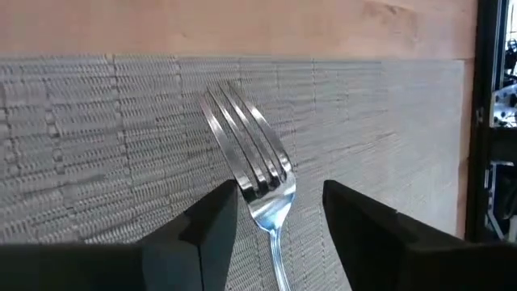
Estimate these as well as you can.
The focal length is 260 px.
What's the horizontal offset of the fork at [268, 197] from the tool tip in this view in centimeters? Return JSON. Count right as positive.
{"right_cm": -0.7}
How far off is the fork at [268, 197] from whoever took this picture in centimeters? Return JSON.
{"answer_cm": 10.9}
